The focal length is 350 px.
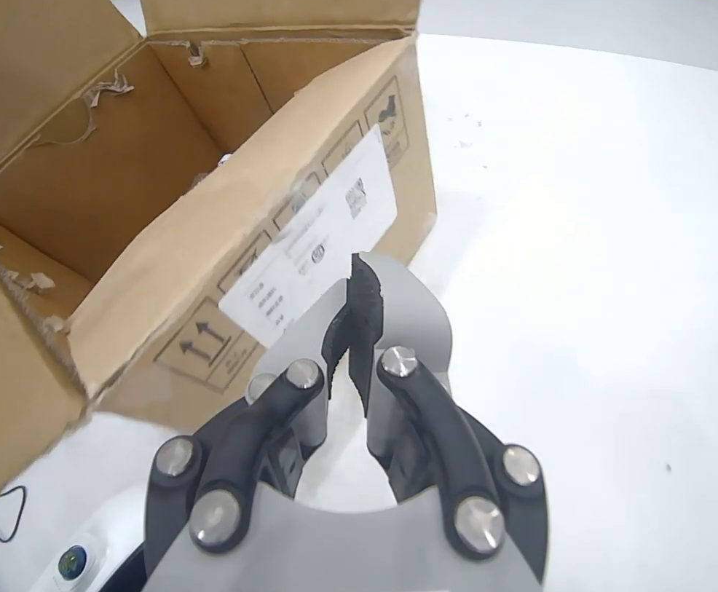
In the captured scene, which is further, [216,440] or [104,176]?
[104,176]

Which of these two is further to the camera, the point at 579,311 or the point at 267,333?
the point at 579,311

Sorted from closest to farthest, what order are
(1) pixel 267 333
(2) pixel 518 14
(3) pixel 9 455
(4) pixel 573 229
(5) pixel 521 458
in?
(5) pixel 521 458 < (3) pixel 9 455 < (1) pixel 267 333 < (4) pixel 573 229 < (2) pixel 518 14

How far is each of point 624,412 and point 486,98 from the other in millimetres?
333

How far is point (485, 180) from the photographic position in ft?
1.055

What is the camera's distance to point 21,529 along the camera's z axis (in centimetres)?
92.1

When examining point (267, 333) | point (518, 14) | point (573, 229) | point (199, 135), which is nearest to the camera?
point (267, 333)

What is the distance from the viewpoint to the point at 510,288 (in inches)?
10.57

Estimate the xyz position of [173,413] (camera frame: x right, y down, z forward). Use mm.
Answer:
(-85, 53, 158)

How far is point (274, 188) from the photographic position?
156 mm

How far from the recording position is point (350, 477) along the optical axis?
24.0 cm

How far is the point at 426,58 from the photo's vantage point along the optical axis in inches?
17.19

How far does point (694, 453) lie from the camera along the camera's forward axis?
192 mm

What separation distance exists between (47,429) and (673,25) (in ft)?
6.769

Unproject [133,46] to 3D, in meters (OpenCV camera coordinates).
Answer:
(-0.231, -0.254, 0.329)

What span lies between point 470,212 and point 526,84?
0.614 ft

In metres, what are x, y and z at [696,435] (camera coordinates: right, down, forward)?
(0.200, 0.083, 0.196)

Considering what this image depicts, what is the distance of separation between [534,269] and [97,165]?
0.430 meters

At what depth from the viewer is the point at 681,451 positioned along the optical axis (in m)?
0.195

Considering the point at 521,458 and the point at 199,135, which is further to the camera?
the point at 199,135

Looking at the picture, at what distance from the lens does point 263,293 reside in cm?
17.2

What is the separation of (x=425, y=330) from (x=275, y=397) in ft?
0.135

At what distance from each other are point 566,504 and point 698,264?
0.193 metres
